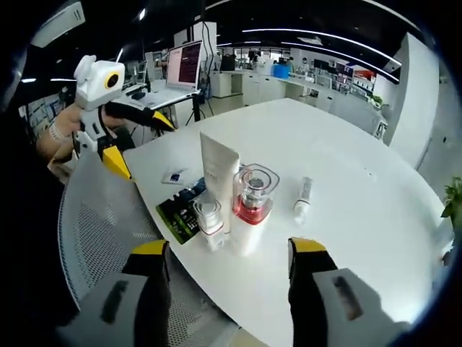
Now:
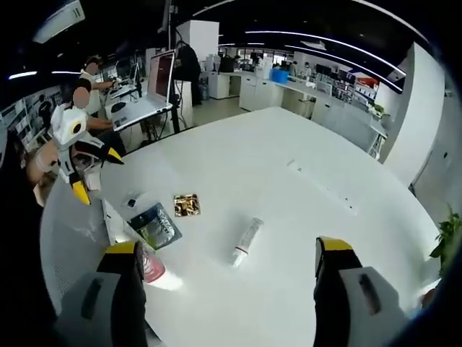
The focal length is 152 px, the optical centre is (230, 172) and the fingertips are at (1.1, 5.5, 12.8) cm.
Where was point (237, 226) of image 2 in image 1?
[290, 186]
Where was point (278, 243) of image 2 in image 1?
[327, 198]
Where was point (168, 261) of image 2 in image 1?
[229, 219]
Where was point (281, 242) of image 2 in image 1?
[329, 197]
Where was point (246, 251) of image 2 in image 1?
[308, 202]
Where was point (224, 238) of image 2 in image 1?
[281, 196]
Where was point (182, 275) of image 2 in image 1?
[247, 231]
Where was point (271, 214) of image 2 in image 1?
[313, 176]
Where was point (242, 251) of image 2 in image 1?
[305, 202]
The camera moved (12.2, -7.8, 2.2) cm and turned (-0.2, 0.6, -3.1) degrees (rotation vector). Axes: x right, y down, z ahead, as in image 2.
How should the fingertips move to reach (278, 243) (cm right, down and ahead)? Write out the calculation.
In image 1: (327, 198)
Lens distortion: too large to triangulate
Estimated depth: about 29.5 cm
Right of the camera: about 10.5 cm
Down from the camera: about 15.6 cm
From the fingertips = (right, down, depth) - fingertips = (10.5, 15.6, 29.5) - (1.1, 5.5, 12.8) = (9.4, 10.1, 16.7) cm
Would closing now pinch that exact spot? no
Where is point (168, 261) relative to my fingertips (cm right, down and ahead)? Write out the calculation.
In image 1: (229, 219)
Lens distortion: too large to triangulate
Estimated depth: about 25.2 cm
Right of the camera: about -12.4 cm
Down from the camera: about 17.9 cm
From the fingertips = (right, down, depth) - fingertips = (-12.4, 17.9, 25.2) - (1.1, 5.5, 12.8) = (-13.5, 12.4, 12.4) cm
Would closing now pinch that exact spot? no
